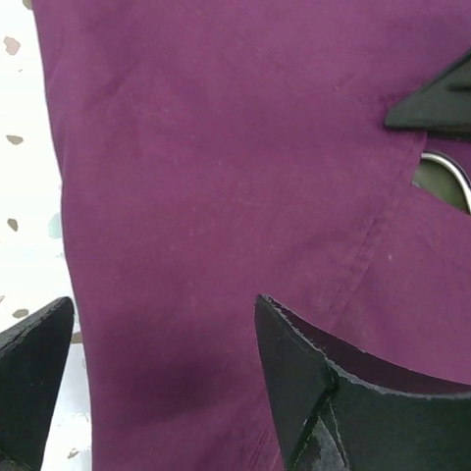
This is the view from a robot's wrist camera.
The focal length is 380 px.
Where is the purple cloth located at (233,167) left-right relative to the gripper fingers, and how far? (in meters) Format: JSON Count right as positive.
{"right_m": 0.037}
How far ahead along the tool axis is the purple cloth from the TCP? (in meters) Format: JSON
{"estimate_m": 0.104}
